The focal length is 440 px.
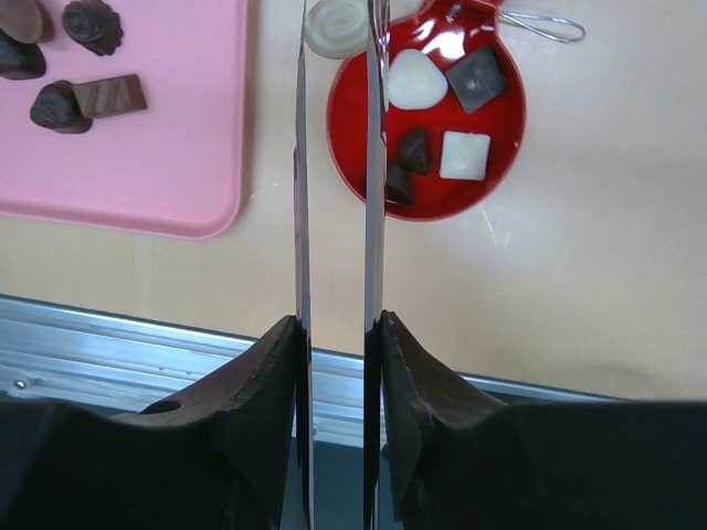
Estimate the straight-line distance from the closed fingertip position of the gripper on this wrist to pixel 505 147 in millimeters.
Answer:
161

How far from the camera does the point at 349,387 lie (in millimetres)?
353

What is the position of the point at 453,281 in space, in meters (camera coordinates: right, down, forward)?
(0.070, 0.009, 0.313)

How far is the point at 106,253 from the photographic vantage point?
30.9 centimetres

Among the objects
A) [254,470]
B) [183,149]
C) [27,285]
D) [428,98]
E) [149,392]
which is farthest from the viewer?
[149,392]

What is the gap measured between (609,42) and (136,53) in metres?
0.28

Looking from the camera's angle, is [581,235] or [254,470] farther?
[581,235]

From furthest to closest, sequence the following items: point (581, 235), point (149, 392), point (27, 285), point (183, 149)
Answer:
point (149, 392) → point (27, 285) → point (581, 235) → point (183, 149)

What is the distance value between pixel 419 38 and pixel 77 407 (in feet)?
0.82

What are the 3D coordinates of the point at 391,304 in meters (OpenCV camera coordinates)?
(0.026, 0.026, 0.322)

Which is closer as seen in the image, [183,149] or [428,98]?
[428,98]

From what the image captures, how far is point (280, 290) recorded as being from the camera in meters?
0.32

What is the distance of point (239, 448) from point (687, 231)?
1.118 feet

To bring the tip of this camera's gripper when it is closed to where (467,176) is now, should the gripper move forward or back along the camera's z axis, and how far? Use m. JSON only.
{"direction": "forward", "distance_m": 0.116}

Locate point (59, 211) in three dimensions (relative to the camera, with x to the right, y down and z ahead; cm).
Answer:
(-20.1, -3.9, 29.3)

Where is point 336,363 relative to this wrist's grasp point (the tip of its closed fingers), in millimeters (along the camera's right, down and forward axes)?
(-10, 56, 195)

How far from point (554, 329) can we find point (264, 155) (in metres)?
0.24

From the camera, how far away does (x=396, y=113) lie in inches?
10.28

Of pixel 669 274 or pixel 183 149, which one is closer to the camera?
pixel 183 149

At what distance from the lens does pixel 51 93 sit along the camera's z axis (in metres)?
0.25

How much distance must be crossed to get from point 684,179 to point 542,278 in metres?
0.11

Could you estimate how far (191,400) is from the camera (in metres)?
0.08

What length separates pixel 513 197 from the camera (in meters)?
0.29

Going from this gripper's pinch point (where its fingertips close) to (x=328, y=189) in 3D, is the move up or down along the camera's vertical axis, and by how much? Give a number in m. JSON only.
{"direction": "up", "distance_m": 0.071}

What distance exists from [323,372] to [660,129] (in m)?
0.28

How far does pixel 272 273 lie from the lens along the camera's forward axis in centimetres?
31.3

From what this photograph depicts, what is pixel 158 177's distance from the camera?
284mm
